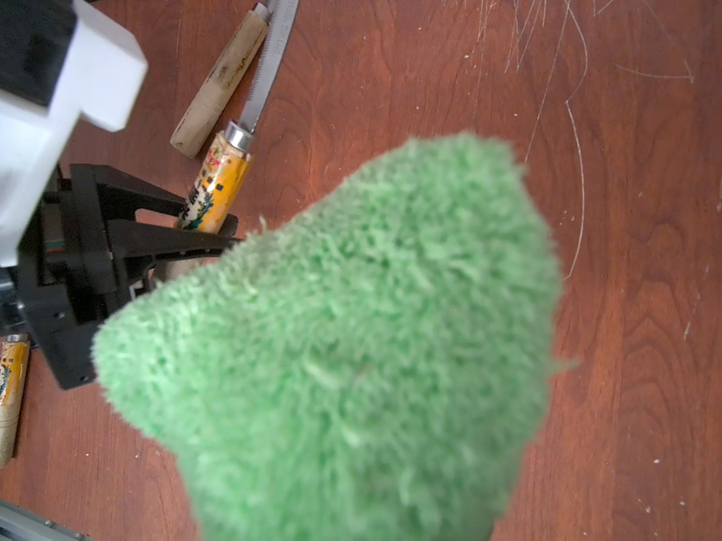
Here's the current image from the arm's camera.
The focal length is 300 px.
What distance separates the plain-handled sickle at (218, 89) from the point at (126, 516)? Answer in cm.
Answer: 38.2
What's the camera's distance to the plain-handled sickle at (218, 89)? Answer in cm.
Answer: 25.4
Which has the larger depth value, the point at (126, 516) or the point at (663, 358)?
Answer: point at (126, 516)
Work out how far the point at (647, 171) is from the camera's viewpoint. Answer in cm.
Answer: 20.6
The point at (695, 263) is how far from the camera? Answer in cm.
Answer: 20.0
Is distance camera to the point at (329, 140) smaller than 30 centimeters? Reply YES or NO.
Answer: YES
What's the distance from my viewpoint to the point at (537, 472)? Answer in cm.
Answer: 21.3
